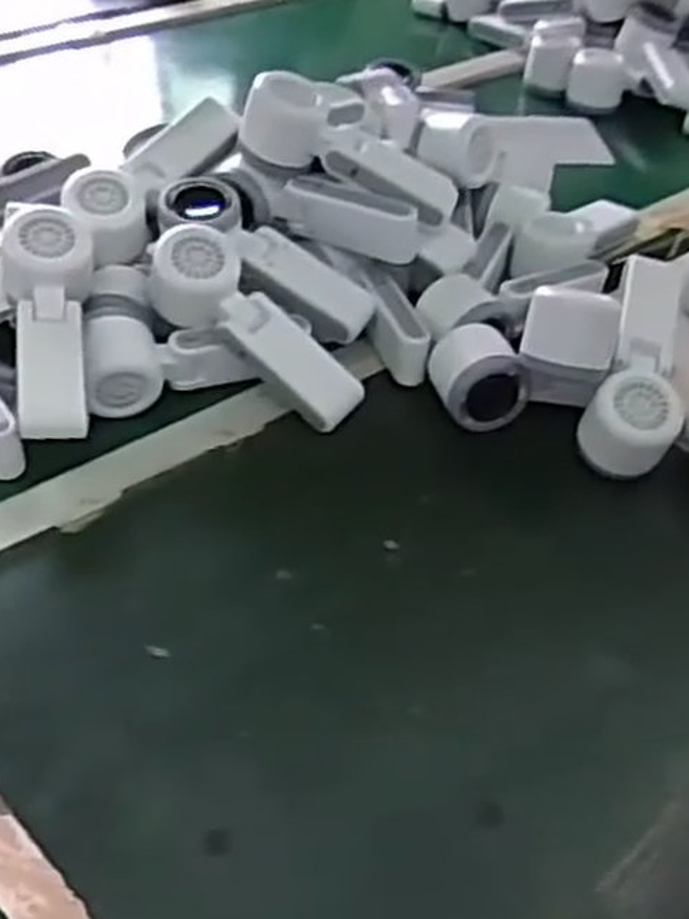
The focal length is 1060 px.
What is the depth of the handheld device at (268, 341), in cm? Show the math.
Edges: (159, 237), (333, 430)
Real size ≈ 17.8 cm
Apparent size = sqrt((333 - 159)^2 + (430 - 237)^2) = 260 px
Distance from the camera = focal length * real size / apparent size = 1060 * 17.8 / 260 = 72.6 cm
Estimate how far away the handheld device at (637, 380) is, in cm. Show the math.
Edges: (680, 261), (614, 479)
Real size ≈ 15.2 cm
Apparent size = sqrt((680 - 614)^2 + (479 - 261)^2) = 228 px
Distance from the camera = focal length * real size / apparent size = 1060 * 15.2 / 228 = 70.7 cm
